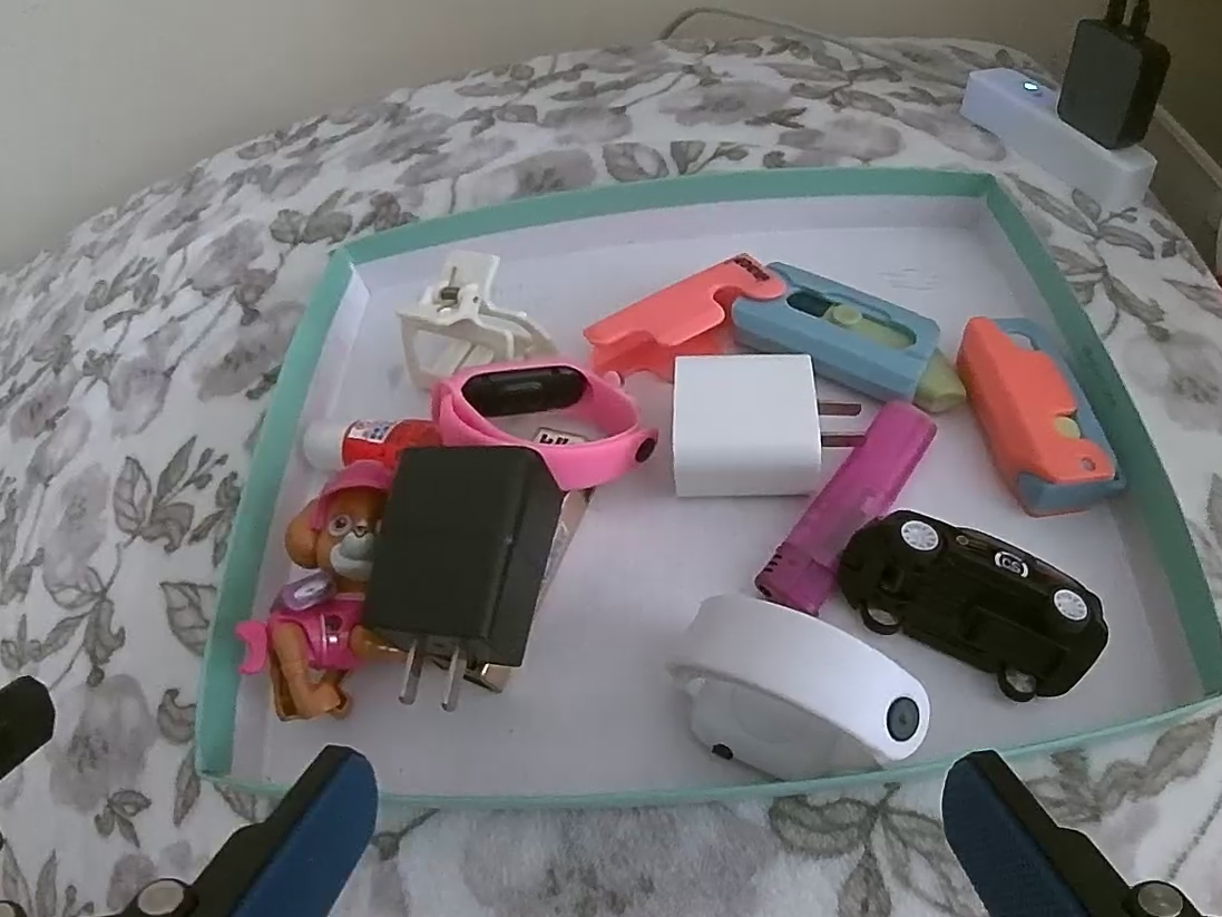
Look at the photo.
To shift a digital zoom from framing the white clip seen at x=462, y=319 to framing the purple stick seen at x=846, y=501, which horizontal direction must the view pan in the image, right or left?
right
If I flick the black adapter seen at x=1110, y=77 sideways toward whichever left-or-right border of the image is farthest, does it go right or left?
left
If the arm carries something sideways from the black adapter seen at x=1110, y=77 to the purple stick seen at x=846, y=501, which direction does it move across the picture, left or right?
left
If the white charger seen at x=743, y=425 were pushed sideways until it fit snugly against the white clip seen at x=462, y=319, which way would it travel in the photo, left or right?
left
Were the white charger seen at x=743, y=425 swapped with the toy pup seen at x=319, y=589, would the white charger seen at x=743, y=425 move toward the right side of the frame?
no
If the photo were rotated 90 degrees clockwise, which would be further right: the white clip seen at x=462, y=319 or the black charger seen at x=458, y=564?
the white clip
